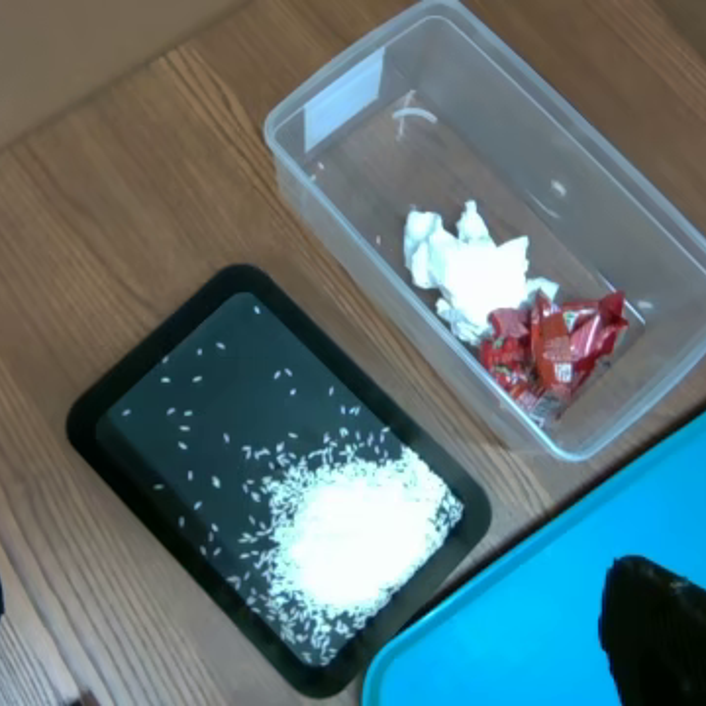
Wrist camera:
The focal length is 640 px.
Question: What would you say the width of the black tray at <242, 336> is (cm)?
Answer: 19.6 centimetres, roughly.

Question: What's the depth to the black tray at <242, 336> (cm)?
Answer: It's about 50.6 centimetres away.

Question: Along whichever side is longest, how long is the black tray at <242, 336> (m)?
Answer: around 0.288 metres

